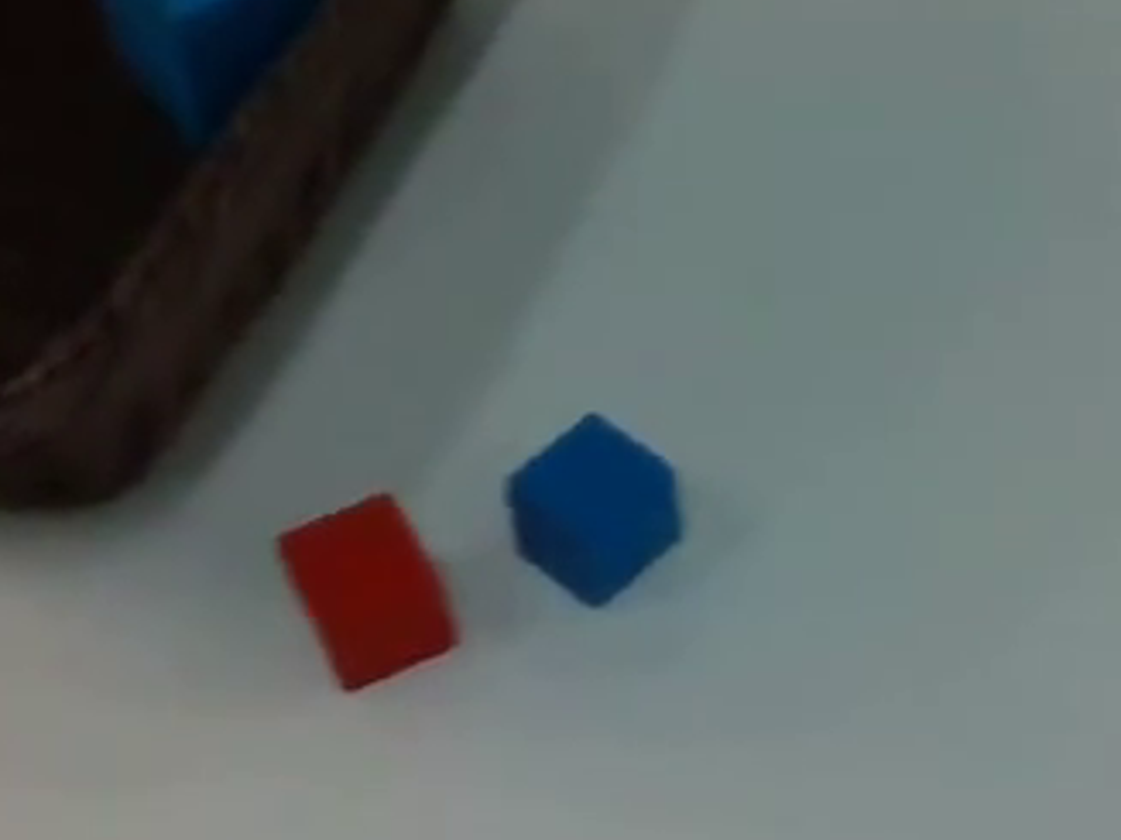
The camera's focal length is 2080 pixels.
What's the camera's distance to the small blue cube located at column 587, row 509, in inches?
Around 18.7 in.

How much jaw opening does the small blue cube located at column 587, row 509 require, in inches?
Around 1.6 in.

